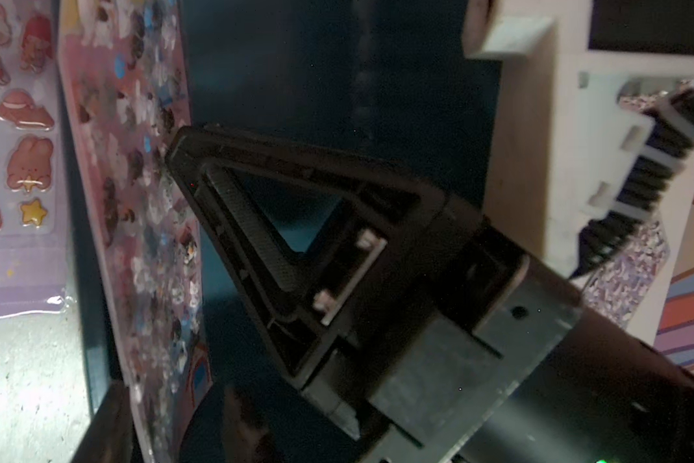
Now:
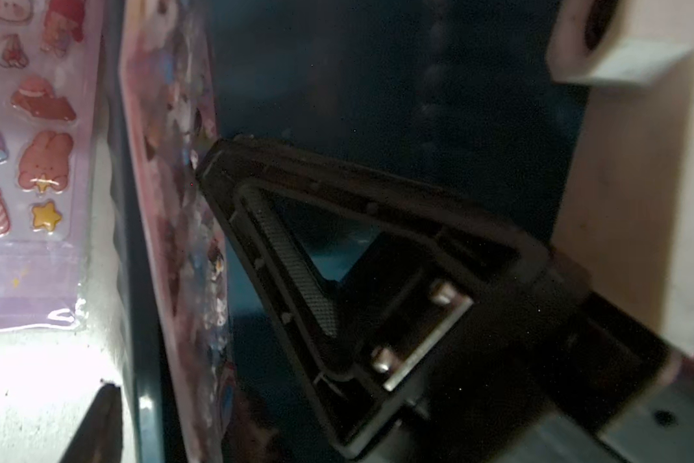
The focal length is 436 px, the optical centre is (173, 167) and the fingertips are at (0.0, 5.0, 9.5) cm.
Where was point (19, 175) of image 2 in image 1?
[7, 177]
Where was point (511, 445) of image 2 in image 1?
[409, 349]
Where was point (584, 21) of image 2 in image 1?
[485, 5]
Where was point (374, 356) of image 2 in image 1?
[315, 298]
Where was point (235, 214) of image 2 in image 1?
[199, 190]
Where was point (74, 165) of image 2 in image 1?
[55, 165]
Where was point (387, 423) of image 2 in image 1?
[326, 353]
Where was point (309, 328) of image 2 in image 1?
[264, 282]
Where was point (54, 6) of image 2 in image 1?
[29, 30]
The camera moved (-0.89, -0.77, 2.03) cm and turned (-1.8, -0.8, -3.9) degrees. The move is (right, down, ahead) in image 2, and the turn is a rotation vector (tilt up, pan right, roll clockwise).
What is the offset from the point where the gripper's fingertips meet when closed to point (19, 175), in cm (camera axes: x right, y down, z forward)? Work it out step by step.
Match in image 1: (7, 177)
Lens distortion: small
Without the rotation = (7, 177) rotated by (1.8, 0.8, 3.9) degrees = (14, 152)
Parallax in y = 152 − 175 = -23 px
Pixels from centre = 152 − 167 = -15 px
Depth = (focal length × move down − pixels from centre × move ahead) ÷ parallax = (436 × (-0.77) − (-15) × 2.03) ÷ (-23) = (-335.72 − (-30.45)) ÷ (-23) = -305.27 ÷ (-23) = 13.3 cm
Right of the camera = (x − centre x) × depth ÷ focal length = (19 − 173) × 13.3 ÷ 436 = -4.7 cm
Down from the camera = (y − centre y) × depth ÷ focal length = (175 − 167) × 13.3 ÷ 436 = 0.2 cm
Offset = (right, down, depth) − fingertips = (-4.7, 0.2, 13.3) − (0.0, 5.0, 9.5) = (-4.7, -4.8, 3.8) cm
Is that point where the fingertips would close? no
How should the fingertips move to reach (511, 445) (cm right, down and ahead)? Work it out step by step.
Match in image 1: (409, 349)
Lens distortion: small
Without the rotation = (409, 349) rotated by (1.8, 0.8, 3.9) degrees = (401, 350)
Parallax in x = 401 − 511 = -110 px
Pixels from centre = 401 − 173 = 228 px
Depth = (focal length × move right − pixels from centre × move ahead) ÷ parallax = (436 × (-0.89) − 228 × 2.03) ÷ (-110) = (-388.04 − 462.84) ÷ (-110) = -850.88 ÷ (-110) = 7.7 cm
Right of the camera ≈ 6.0 cm
Down from the camera ≈ 4.6 cm
Offset = (right, down, depth) − fingertips = (6.0, 4.6, 7.7) − (0.0, 5.0, 9.5) = (6.0, -0.4, -1.8) cm
Is that point where the fingertips would close? no
